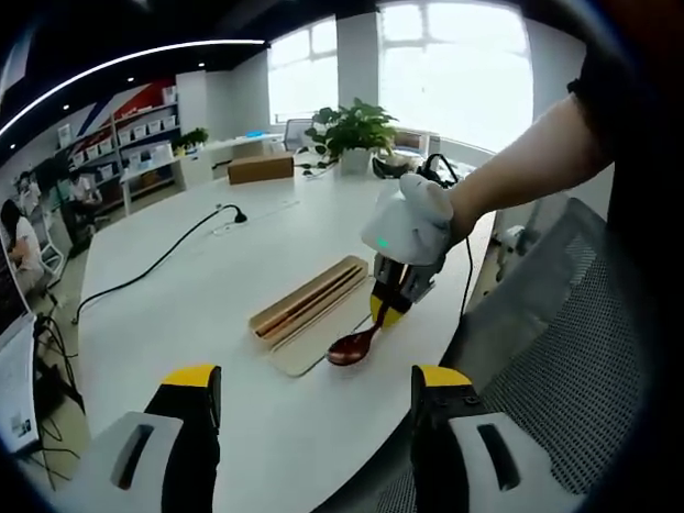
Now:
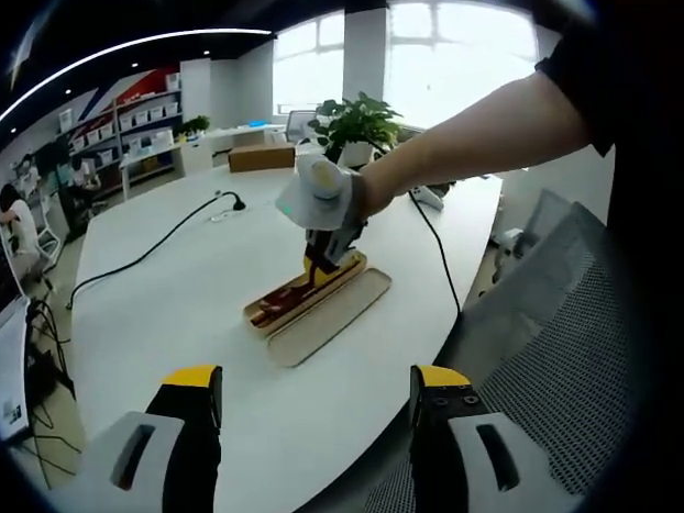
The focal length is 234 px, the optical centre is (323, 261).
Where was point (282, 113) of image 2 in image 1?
[279, 122]
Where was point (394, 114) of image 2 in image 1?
[389, 119]
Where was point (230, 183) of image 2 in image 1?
[230, 196]
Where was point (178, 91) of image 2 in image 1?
[175, 104]
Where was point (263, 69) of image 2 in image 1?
[258, 79]
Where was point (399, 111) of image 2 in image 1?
[395, 115]
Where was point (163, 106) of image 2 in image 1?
[161, 119]
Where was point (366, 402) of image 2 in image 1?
[372, 407]
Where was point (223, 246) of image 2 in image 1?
[226, 259]
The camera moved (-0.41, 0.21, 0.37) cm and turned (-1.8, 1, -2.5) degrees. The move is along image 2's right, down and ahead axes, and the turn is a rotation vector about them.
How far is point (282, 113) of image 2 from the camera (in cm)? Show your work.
In image 1: (279, 122)
Lens distortion: too large to triangulate
Depth by eye ≈ 367.0 cm
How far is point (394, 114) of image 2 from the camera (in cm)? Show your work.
In image 1: (389, 119)
Lens distortion: too large to triangulate
Depth by eye ≈ 83.7 cm
